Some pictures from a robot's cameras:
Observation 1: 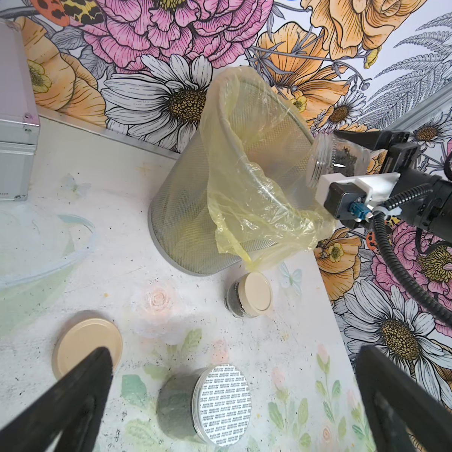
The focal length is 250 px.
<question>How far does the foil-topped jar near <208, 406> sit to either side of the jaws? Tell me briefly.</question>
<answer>My estimate is 3.5 cm to the left.</answer>
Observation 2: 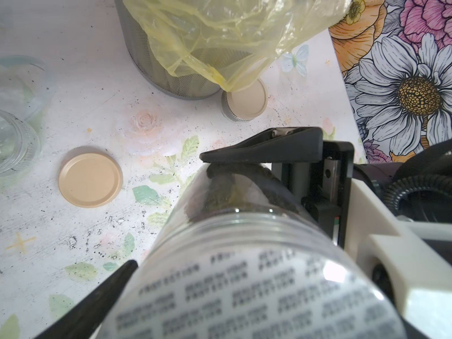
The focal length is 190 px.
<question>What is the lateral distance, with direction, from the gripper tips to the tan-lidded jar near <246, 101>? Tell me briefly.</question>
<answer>Roughly 2.3 cm to the right for the tan-lidded jar near <246, 101>.</answer>
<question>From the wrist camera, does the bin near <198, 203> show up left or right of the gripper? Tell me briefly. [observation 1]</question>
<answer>Left for the bin near <198, 203>.</answer>
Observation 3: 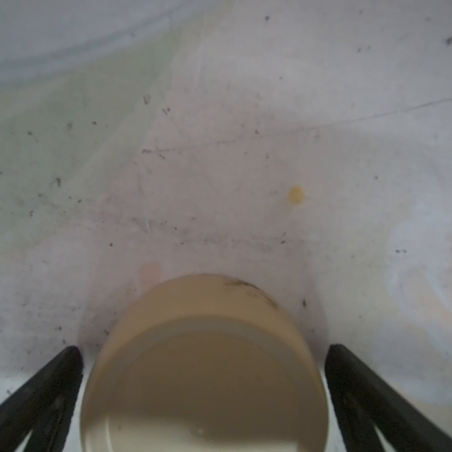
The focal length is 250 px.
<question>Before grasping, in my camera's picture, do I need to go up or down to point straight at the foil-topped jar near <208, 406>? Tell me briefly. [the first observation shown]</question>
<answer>Down from the camera's view.</answer>
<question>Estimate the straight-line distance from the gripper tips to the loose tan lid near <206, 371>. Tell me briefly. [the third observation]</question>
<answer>Roughly 2.2 cm.</answer>
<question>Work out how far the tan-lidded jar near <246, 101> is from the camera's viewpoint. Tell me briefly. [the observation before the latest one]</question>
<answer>34.7 cm from the camera.</answer>
